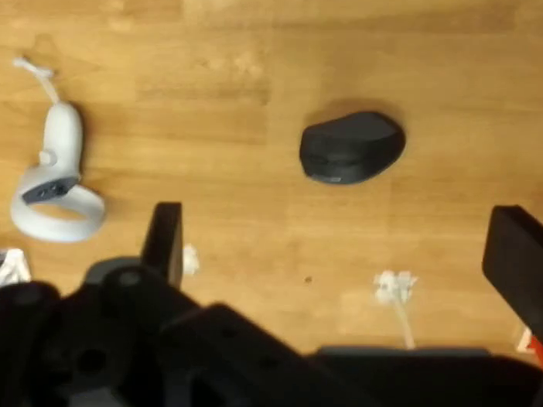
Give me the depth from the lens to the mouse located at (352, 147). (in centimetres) 54.6 centimetres
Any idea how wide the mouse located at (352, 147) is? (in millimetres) 67 millimetres
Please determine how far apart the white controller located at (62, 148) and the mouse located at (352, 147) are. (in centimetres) 29.1 centimetres
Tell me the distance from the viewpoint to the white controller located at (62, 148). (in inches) 22.8 inches
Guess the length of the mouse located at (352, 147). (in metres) 0.106 metres
